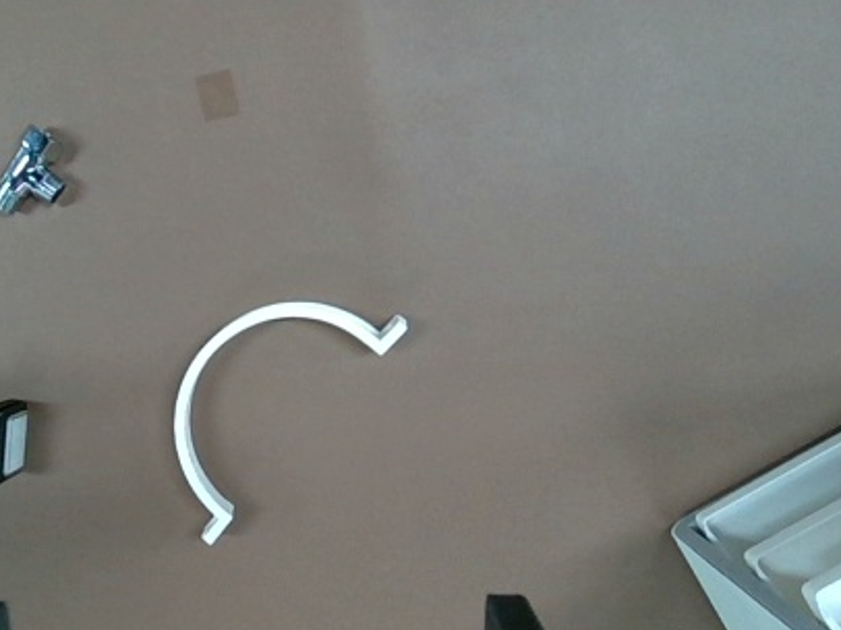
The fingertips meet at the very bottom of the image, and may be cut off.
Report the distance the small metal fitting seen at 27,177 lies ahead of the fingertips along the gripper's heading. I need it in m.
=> About 0.364 metres
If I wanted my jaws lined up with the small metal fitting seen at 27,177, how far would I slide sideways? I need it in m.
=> Left: 0.168 metres
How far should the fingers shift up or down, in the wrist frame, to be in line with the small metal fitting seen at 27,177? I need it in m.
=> Up: 0.118 metres
